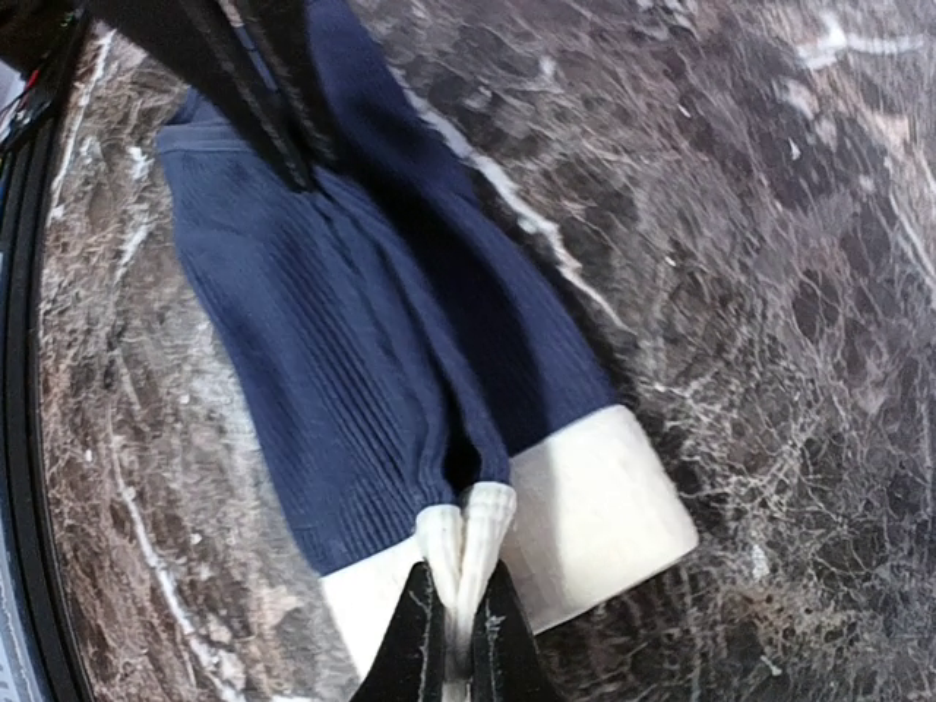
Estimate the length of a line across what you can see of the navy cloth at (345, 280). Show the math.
Real size ≈ 7.6 cm
Opposite edges: (229, 353), (476, 199)
Size in pixels = √((476 - 229)² + (353 - 199)²) = 291 px
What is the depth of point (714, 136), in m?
0.124
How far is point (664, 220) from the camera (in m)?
0.123
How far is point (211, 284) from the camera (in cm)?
12.7
